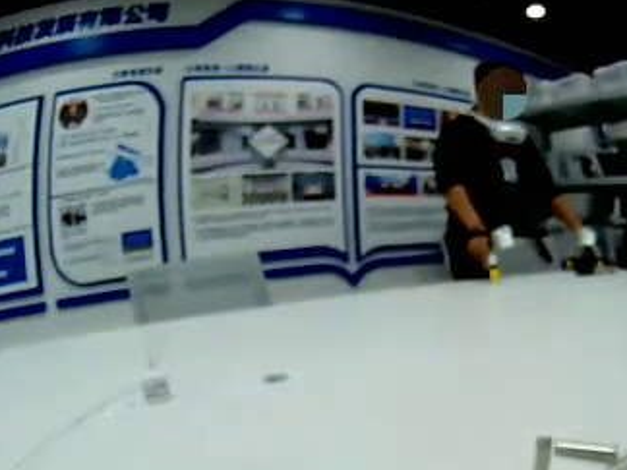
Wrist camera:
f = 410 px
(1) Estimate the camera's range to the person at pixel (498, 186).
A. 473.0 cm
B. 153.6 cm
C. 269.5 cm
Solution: B
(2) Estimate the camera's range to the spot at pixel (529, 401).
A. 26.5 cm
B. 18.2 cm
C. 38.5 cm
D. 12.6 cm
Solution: C
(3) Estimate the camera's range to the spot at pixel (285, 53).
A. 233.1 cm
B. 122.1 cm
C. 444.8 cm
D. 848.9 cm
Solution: A
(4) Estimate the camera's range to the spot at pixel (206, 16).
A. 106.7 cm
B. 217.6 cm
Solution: B
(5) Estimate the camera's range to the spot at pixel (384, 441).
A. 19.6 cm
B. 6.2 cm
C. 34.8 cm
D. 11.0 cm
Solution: C
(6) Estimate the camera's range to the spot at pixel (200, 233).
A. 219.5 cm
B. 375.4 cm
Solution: A
